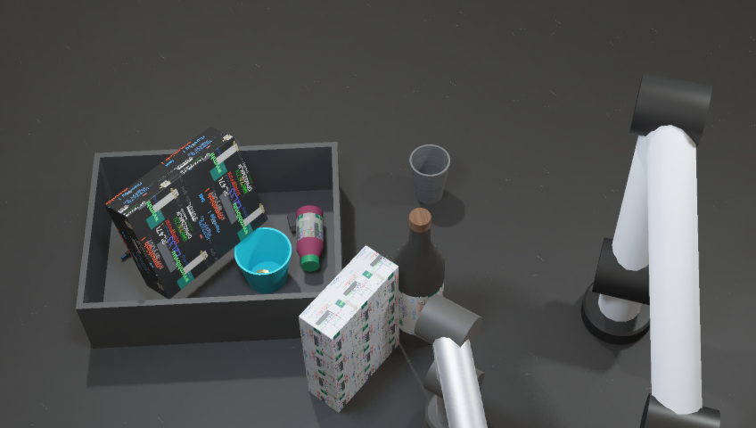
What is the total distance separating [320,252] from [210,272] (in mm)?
186

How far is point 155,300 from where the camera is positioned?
176.3 centimetres

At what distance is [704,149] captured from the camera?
2070mm

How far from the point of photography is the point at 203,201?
5.870 ft

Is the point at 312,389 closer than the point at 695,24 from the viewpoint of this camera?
Yes

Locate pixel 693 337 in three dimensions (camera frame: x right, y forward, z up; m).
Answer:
(0.416, 1.548, -0.163)

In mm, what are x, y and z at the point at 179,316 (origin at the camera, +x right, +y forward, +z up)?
(-302, 1787, -156)

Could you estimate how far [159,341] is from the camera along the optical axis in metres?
1.847

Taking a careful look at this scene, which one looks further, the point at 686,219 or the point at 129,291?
the point at 129,291

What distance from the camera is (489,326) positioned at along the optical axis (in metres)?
1.866

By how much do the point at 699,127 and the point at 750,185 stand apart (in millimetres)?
513

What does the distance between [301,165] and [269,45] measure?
1.206ft

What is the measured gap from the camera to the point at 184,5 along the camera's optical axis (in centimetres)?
230.2

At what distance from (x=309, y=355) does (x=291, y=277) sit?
25.2 cm

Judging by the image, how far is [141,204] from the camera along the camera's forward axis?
171.3cm

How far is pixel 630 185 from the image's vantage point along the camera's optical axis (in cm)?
166.7

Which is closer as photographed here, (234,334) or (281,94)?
(234,334)
